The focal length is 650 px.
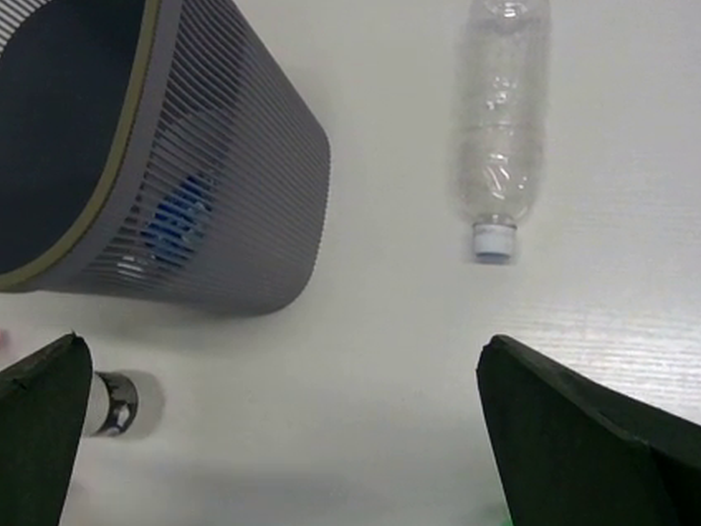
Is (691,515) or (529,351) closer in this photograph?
(691,515)

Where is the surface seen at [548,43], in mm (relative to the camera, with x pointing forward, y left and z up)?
(545, -161, 180)

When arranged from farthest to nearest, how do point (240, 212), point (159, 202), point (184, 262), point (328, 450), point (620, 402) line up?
1. point (328, 450)
2. point (240, 212)
3. point (184, 262)
4. point (159, 202)
5. point (620, 402)

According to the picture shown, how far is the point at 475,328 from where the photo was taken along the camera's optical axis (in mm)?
521

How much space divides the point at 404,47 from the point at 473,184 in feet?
0.488

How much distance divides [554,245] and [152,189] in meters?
0.319

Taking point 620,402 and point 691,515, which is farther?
point 620,402

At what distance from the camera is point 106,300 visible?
2.100 ft

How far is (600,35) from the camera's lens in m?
0.534

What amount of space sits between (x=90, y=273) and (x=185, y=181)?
0.240 feet

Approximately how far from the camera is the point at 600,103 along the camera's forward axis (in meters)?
0.524

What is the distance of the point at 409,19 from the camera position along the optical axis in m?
0.593

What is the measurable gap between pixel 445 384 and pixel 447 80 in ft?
0.847

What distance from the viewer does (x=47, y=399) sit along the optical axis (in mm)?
116

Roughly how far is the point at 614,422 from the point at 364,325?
0.458 m

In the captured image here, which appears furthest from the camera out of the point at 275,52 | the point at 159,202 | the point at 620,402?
the point at 275,52

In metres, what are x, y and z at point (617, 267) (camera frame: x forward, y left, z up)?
(0.497, -0.196, -0.003)

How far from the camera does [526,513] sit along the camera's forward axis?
0.124 metres

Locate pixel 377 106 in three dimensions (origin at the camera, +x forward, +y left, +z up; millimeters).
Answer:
(585, -24, 140)

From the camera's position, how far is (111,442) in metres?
0.607

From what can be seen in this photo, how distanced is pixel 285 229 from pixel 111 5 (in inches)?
8.41

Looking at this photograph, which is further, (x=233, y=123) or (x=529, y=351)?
(x=233, y=123)

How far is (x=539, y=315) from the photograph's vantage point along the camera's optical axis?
20.01 inches
